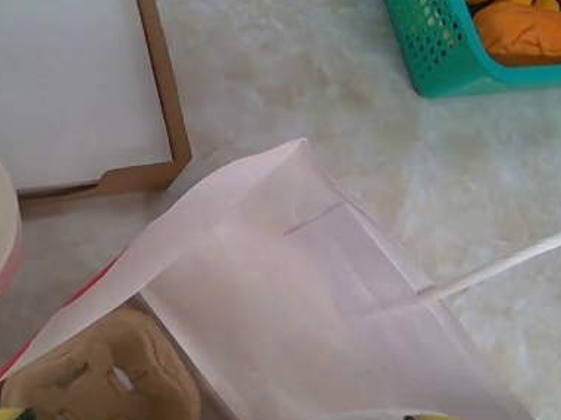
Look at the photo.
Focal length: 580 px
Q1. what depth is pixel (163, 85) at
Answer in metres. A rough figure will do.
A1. Close to 0.42 metres.

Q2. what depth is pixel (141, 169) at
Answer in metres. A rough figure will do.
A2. Close to 0.38 metres.

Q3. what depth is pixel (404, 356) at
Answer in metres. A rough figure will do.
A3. Close to 0.20 metres.

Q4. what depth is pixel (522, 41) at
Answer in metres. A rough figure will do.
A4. Close to 0.54 metres.

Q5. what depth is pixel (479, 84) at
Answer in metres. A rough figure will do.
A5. Close to 0.52 metres.

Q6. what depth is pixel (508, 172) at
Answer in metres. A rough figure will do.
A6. Close to 0.60 metres.

